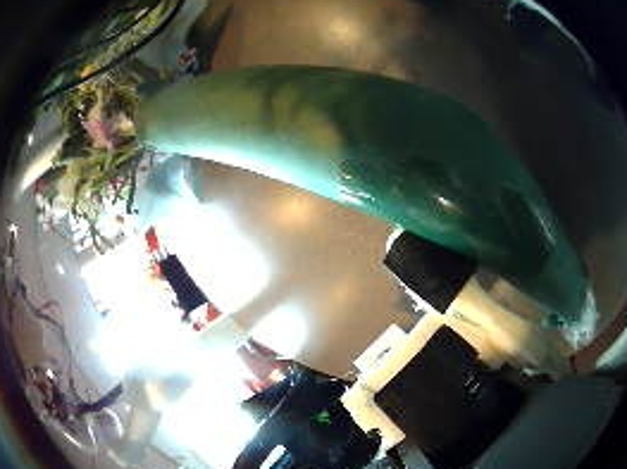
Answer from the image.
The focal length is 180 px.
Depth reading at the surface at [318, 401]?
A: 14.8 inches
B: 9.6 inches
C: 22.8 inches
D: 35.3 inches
B
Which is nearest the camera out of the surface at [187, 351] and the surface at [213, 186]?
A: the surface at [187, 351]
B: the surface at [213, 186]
B
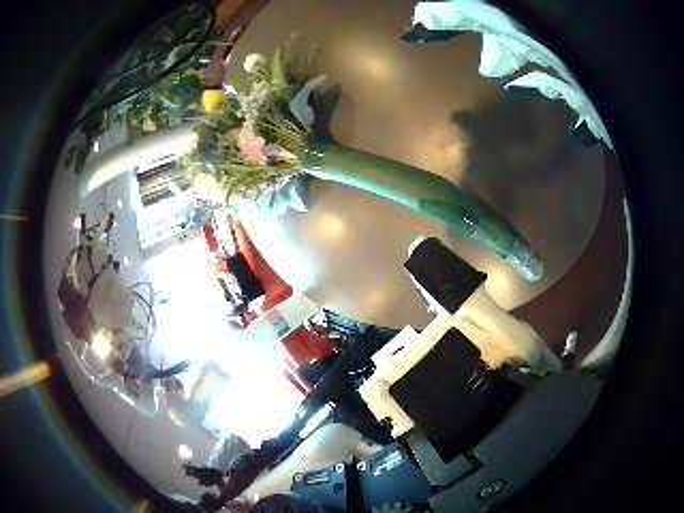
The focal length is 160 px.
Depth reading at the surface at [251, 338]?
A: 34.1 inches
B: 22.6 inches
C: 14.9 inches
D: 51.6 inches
C
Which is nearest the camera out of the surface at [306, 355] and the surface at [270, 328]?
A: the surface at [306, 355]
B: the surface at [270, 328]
B
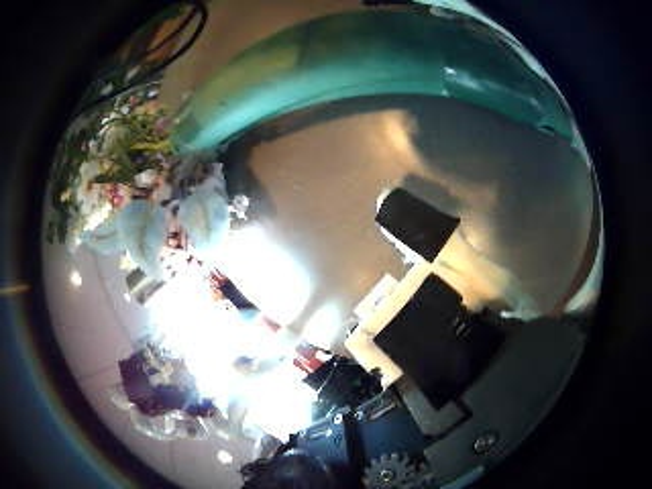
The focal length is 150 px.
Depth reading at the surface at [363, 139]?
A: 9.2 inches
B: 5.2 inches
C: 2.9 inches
C
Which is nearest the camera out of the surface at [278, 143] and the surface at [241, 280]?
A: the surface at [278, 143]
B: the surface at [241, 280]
A
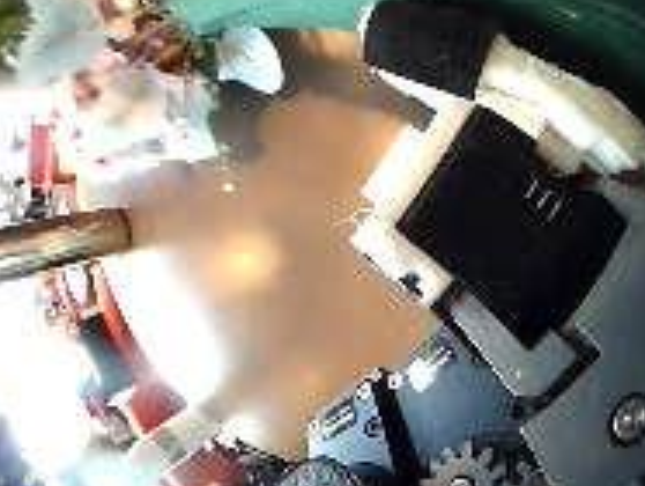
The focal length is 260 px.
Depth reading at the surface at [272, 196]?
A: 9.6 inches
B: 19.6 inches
A
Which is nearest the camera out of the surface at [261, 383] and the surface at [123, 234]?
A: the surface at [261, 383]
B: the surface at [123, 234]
A
